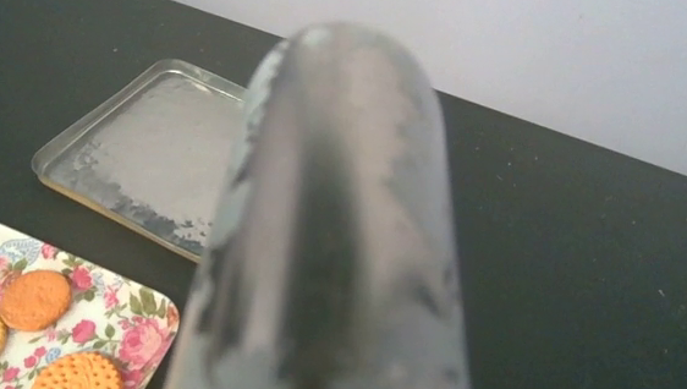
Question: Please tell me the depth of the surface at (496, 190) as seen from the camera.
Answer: 48.4 centimetres

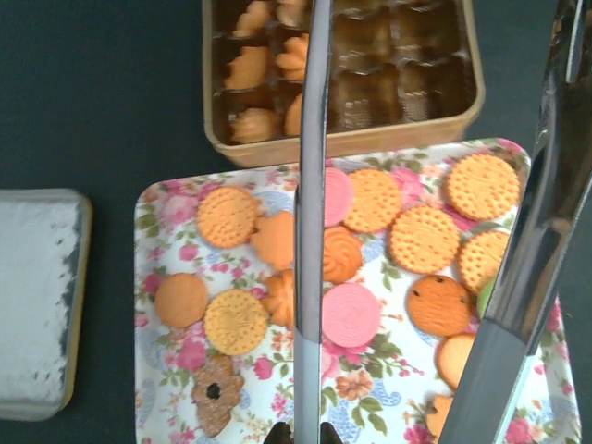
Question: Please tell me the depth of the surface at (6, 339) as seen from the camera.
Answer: 33.7 centimetres

